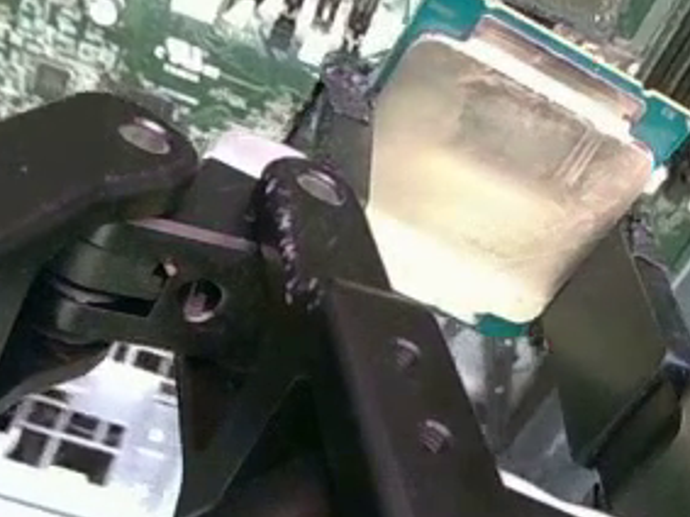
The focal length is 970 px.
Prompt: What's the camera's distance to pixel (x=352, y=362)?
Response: 8.2 centimeters.

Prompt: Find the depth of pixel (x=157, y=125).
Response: 10.9 centimeters.

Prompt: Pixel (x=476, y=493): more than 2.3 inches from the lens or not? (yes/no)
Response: Yes.

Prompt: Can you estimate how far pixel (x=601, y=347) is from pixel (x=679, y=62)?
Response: 18.6 centimeters.

